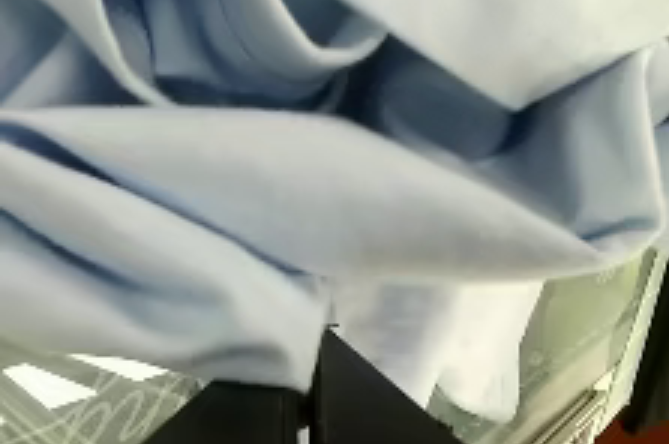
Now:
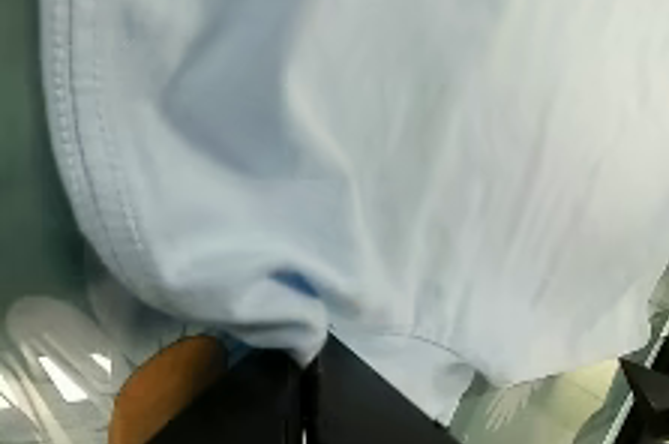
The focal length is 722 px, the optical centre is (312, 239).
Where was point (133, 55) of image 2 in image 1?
out of view
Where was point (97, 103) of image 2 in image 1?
out of view
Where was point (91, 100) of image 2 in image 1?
out of view
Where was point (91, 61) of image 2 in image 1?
out of view
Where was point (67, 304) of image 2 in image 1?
out of view
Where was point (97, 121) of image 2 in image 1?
out of view
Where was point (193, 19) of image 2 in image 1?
out of view
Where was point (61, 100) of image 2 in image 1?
out of view
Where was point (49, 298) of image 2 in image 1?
out of view
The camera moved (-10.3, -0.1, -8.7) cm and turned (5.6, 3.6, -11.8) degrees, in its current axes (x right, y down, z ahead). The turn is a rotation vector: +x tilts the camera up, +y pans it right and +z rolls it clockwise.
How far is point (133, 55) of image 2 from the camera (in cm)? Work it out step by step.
Same point in image 1: out of view, so can't triangulate
Depth by eye ≈ 13.4 cm
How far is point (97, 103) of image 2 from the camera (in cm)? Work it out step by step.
Same point in image 1: out of view, so can't triangulate
Depth by eye ≈ 13.1 cm
